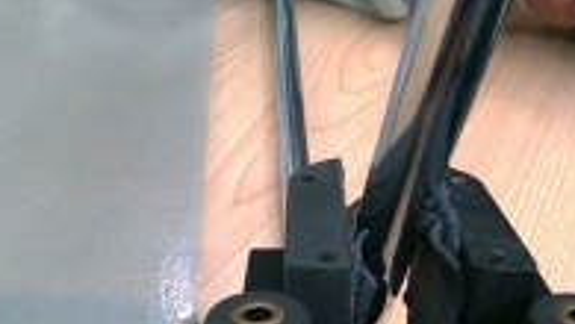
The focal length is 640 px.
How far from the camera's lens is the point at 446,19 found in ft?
0.253

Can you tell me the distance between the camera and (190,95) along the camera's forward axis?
0.230 metres

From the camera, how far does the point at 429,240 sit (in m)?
0.088

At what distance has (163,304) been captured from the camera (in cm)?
16.6

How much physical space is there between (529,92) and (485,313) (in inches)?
8.38

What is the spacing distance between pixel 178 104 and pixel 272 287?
148mm

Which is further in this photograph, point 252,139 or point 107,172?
point 252,139

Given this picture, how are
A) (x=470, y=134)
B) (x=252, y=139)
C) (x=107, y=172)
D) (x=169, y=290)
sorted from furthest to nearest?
(x=470, y=134) → (x=252, y=139) → (x=107, y=172) → (x=169, y=290)

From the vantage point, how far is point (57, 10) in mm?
255

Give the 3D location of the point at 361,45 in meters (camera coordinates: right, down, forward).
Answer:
(0.031, -0.049, 0.274)

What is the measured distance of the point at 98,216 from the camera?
0.603 ft

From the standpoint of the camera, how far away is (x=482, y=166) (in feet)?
0.748

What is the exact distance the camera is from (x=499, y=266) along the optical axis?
7.5cm

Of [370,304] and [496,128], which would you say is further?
[496,128]

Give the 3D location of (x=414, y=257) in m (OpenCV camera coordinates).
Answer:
(0.019, 0.015, 0.096)

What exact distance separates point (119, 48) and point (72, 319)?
0.384ft
